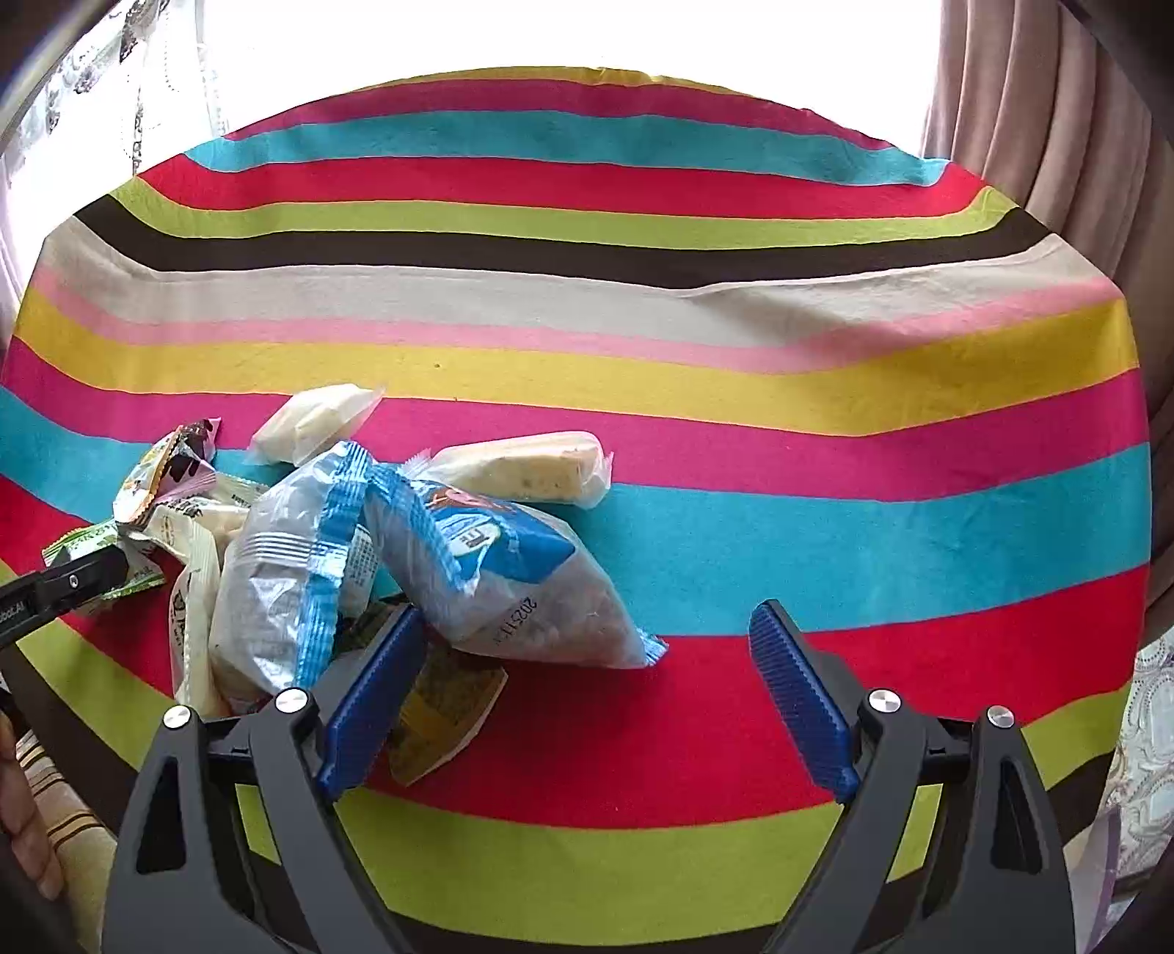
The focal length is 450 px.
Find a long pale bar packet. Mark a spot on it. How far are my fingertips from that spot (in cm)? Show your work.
Where the fingertips would meet: pixel (593, 613), depth ≈ 12.9 cm
Long pale bar packet: pixel (528, 470), depth ≈ 15.2 cm
Forward = object depth - fingertip depth = 15.2 - 12.9 = 2.3 cm
Right of the fingertips ≈ -2.2 cm
Down from the fingertips ≈ -4.3 cm
Total distance = sqrt(forward^2 + right^2 + down^2) = sqrt(2.3^2 + (-2.2)^2 + (-4.3)^2) = 5.3 cm
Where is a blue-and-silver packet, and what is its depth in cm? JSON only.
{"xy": [513, 580], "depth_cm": 10.8}
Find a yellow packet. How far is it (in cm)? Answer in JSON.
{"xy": [447, 712], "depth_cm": 11.7}
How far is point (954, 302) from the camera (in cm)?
19.4
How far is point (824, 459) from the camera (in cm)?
20.8
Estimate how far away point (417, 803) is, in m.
0.110
